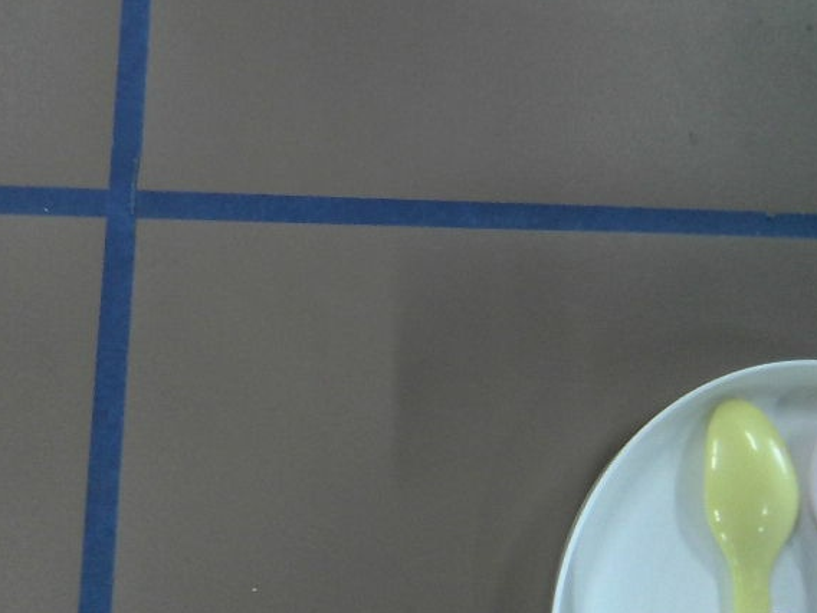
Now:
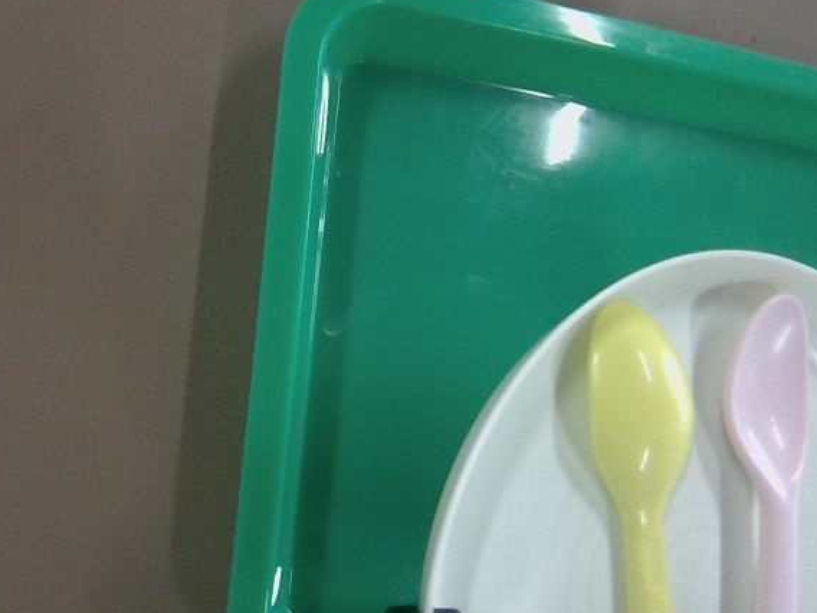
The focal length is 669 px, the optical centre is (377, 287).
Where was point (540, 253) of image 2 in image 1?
out of view
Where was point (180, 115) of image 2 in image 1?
out of view
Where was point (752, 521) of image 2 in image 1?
out of view
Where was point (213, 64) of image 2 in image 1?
out of view
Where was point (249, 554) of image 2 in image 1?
out of view
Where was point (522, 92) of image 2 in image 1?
out of view
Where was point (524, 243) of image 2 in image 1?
out of view
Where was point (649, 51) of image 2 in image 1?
out of view
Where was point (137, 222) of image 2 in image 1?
out of view
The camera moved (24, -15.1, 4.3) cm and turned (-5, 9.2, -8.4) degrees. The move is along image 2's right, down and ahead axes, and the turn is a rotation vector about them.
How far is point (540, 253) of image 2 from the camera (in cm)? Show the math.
In image 1: out of view, so can't triangulate
Depth ~ 27.7 cm
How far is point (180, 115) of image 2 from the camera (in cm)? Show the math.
In image 1: out of view, so can't triangulate
Depth ~ 24.3 cm
